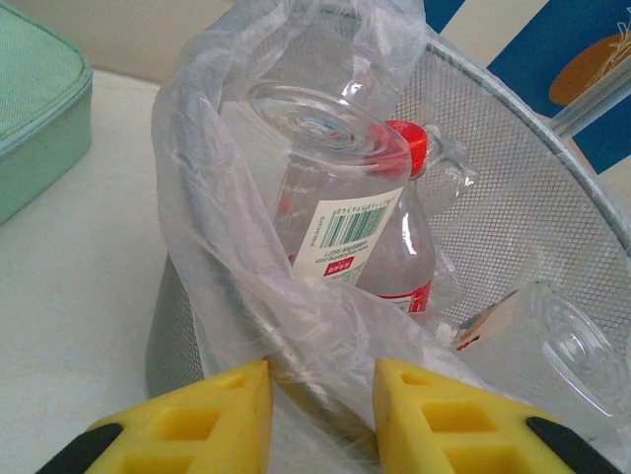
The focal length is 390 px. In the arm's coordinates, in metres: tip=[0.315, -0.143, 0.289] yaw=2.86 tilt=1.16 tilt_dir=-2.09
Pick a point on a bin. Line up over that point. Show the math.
Bin: pixel (513, 197)
Where the gripper would land: (322, 380)
Offset right in the image ≈ 0.155 m
Offset up in the image ≈ 0.144 m
Image right, in the arm's axes = (cos(yaw), sin(yaw)) = (cos(2.86), sin(2.86)) = (-0.961, 0.278)
Image up, in the arm's axes = (-sin(yaw), cos(yaw)) = (-0.278, -0.961)
Move = offset right * image right + offset up * image up = 0.155 * (-0.961, 0.278) + 0.144 * (-0.278, -0.961) = (-0.189, -0.095) m
New position = tip + move = (0.315, -0.143) + (-0.189, -0.095) = (0.126, -0.238) m
Distance to move = sqrt((-0.189)^2 + (-0.095)^2) = 0.212 m
Lined up before moving (within 0.02 m)? 0.212 >= 0.02, so no
